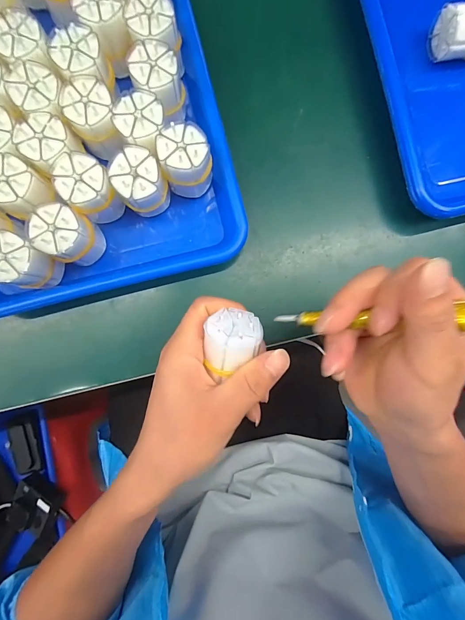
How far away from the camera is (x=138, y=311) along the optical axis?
0.976ft

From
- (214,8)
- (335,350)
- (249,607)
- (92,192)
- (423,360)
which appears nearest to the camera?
(423,360)

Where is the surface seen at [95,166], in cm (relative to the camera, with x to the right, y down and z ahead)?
(-10.1, -10.6, 23.7)

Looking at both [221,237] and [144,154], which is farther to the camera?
[221,237]

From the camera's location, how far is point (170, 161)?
0.791ft

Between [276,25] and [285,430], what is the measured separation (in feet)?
1.42

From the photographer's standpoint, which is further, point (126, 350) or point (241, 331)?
point (126, 350)

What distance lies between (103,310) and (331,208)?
0.23 meters

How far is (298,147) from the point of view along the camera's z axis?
11.98 inches

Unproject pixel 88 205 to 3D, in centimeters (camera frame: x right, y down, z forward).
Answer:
(-11.0, -7.9, 24.5)

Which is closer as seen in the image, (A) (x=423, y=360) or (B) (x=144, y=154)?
(A) (x=423, y=360)

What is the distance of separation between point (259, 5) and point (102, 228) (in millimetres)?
267

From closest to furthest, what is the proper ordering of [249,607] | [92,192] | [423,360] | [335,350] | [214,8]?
1. [423,360]
2. [335,350]
3. [92,192]
4. [249,607]
5. [214,8]

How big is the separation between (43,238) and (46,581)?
27.0cm

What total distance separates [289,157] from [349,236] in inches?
3.69

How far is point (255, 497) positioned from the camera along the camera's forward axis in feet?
1.18

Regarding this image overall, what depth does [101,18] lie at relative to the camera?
0.796 ft

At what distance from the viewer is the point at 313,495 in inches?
14.64

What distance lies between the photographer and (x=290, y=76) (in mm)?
311

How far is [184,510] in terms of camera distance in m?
0.39

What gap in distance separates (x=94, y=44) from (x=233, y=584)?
0.45 metres

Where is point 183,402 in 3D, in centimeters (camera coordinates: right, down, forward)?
(-3.1, 5.9, 20.6)

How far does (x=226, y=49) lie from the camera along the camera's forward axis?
1.009 ft
